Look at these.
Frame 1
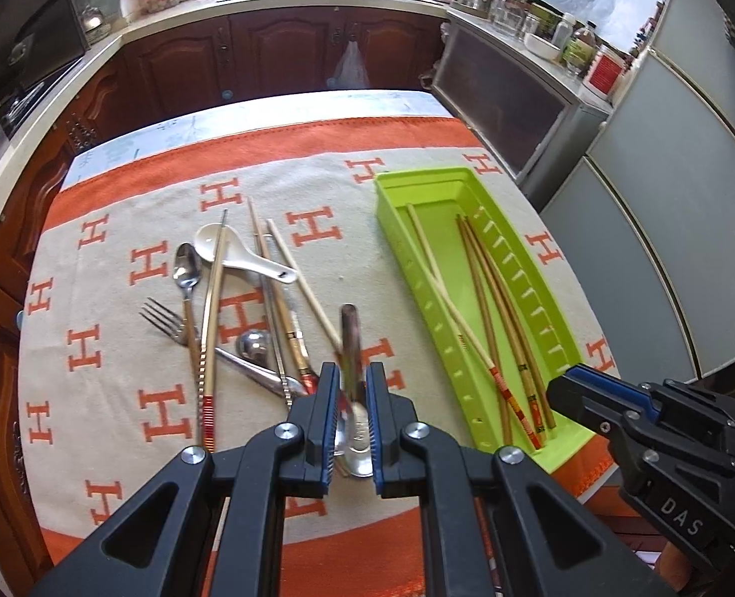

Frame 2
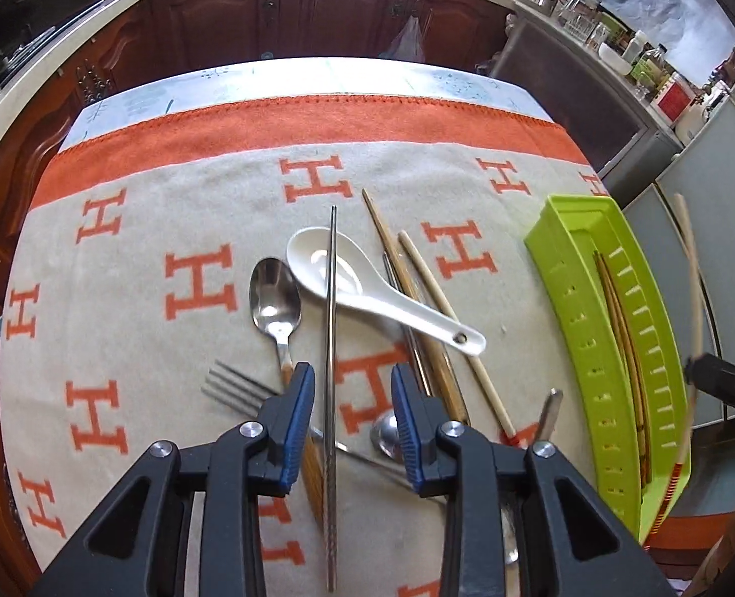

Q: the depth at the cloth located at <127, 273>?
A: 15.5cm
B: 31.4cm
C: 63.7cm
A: A
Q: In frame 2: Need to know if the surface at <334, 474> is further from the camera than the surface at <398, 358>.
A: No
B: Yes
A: A
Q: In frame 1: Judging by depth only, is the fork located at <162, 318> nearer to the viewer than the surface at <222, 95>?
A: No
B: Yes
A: B
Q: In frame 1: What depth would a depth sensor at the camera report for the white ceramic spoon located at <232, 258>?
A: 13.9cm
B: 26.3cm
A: B
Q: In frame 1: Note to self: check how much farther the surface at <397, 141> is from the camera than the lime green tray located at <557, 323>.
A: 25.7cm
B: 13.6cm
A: B
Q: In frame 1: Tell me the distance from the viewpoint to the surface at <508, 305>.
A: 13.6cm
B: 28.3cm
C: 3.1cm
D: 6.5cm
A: B
